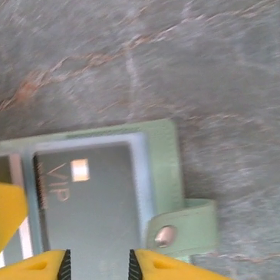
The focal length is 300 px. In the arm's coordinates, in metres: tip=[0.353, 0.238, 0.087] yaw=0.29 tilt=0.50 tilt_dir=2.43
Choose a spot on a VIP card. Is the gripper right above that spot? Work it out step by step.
VIP card: at (96, 199)
Going straight down, the gripper lands at: (137, 211)
Error right in the image ~ -0.023 m
Error up in the image ~ 0.006 m
Image right, in the arm's axes = (cos(yaw), sin(yaw)) = (cos(0.29), sin(0.29)) = (0.958, 0.286)
Image up, in the arm's axes = (-sin(yaw), cos(yaw)) = (-0.286, 0.958)
Move = error right * image right + error up * image up = -0.023 * (0.958, 0.286) + 0.006 * (-0.286, 0.958) = (-0.024, -0.001) m
Goal = tip + move = (0.353, 0.238) + (-0.024, -0.001) = (0.329, 0.237) m
Distance to move = sqrt((-0.024)**2 + (-0.001)**2) = 0.024 m
Lined up (within 0.02 m)? 0.024 >= 0.02, so no
